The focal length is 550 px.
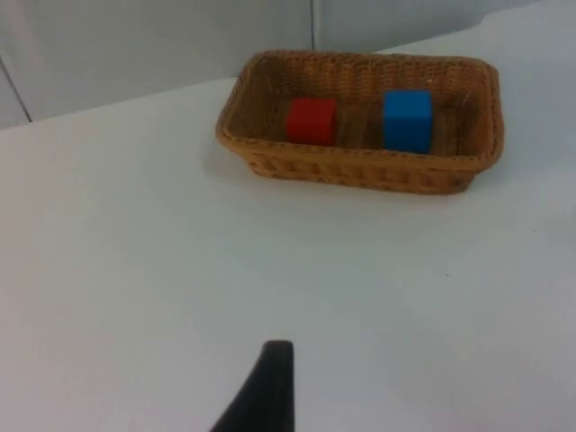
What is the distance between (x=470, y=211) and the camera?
1.868 feet

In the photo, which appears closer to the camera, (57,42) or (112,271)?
(112,271)

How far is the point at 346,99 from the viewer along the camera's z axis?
0.694m

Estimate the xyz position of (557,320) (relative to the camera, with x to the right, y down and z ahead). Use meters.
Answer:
(0.226, 0.081, 0.474)

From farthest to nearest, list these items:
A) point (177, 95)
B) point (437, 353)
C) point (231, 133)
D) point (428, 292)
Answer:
point (177, 95) → point (231, 133) → point (428, 292) → point (437, 353)

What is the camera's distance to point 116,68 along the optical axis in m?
0.716

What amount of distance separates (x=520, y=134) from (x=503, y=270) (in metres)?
0.216

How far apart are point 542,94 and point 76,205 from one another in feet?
1.905

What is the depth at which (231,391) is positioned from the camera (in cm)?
44.5

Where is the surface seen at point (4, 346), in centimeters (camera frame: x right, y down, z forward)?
(-25.1, 10.5, 48.8)

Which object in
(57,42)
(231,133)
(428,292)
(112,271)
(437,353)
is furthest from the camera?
(57,42)

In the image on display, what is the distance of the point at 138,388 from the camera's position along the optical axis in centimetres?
45.3

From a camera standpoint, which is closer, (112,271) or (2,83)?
(112,271)

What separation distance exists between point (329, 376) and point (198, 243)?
197 mm

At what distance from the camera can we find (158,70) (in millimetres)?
737

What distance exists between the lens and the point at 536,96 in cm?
70.3

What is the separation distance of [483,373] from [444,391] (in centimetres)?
3.7

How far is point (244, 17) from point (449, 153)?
1.066 ft

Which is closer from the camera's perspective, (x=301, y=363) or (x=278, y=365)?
(x=278, y=365)

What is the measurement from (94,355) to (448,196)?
38.0cm

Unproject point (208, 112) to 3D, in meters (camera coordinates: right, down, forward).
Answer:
(-0.108, -0.149, 0.721)

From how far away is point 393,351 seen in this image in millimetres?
462

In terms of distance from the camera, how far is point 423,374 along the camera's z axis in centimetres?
44.6
